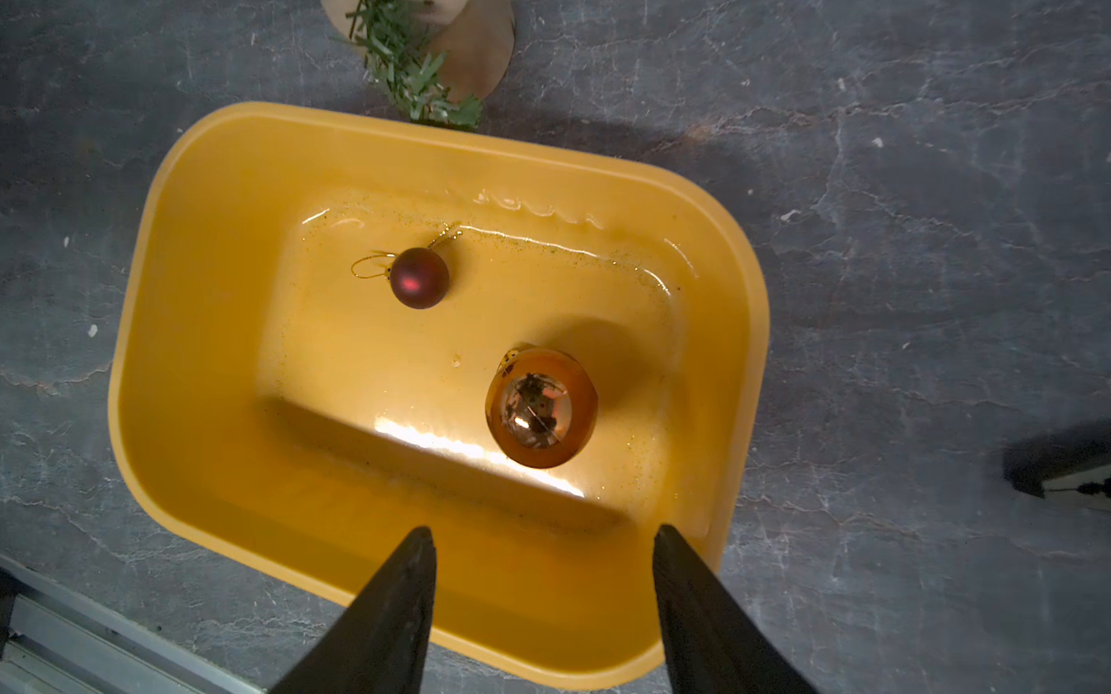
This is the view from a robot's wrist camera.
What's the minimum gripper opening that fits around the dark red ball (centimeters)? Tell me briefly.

The real width of the dark red ball is roughly 2.7 cm.

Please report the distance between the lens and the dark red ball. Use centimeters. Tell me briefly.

Looking through the camera, the dark red ball is about 18.3 cm away.

